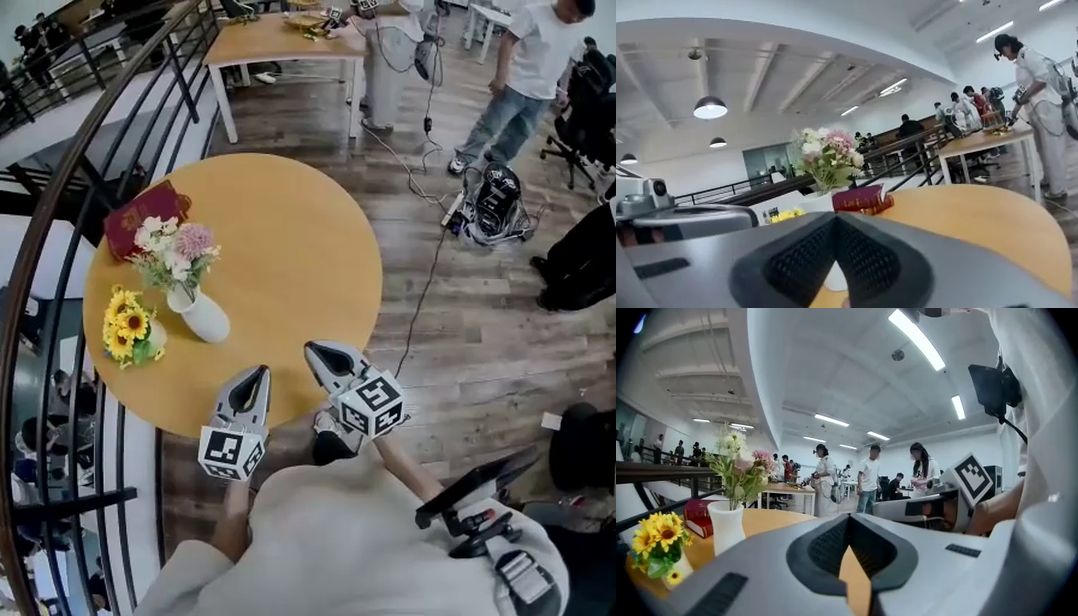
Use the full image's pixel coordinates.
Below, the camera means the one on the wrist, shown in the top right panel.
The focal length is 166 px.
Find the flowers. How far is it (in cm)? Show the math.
Pixel: (827, 151)
Endpoints: (801, 160), (862, 160)
Span in the image = 862 − 801 = 61 px
Real span ≈ 13.6 cm
Distance = focal length × real span / span in the image = 166 × 13.6 / 61 = 37.0 cm
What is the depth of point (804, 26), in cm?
130.3
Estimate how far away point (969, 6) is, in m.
2.760
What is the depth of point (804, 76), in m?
4.686
